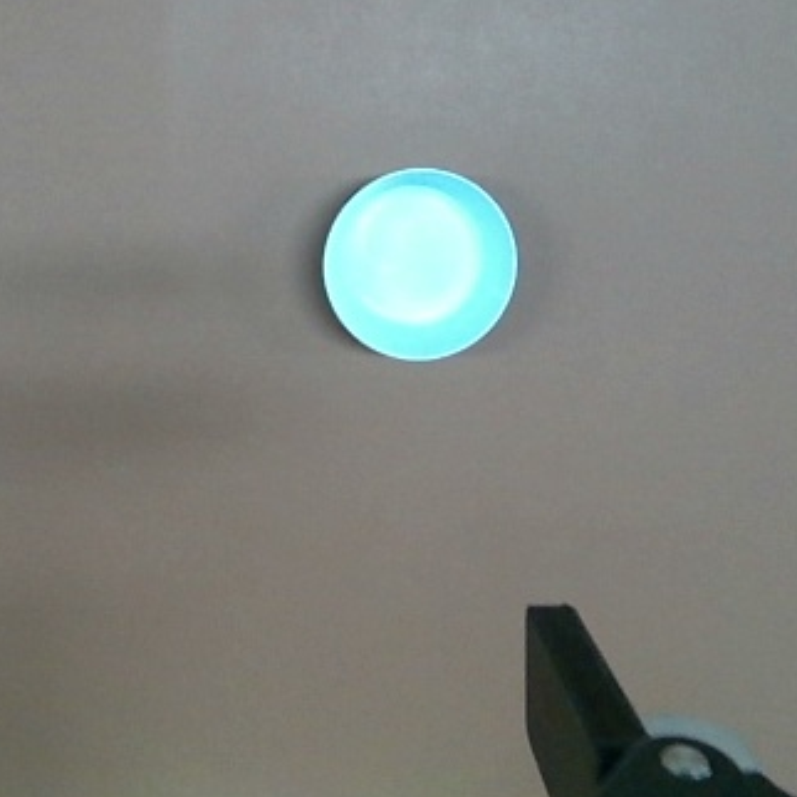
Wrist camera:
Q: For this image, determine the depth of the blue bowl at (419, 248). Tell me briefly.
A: The blue bowl at (419, 248) sits 24.5 inches from the camera.
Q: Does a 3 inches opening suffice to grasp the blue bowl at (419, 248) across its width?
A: no
